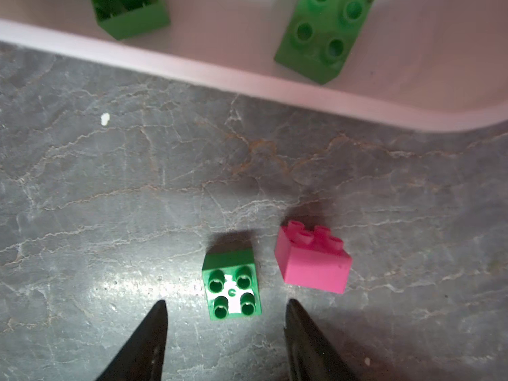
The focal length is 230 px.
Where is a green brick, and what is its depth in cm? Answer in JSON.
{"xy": [329, 17], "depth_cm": 10.3}
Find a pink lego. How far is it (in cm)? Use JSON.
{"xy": [313, 261], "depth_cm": 11.6}
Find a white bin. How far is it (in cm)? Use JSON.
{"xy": [448, 66], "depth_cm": 10.3}
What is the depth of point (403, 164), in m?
0.136
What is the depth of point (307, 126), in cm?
13.5
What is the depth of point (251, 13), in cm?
12.3
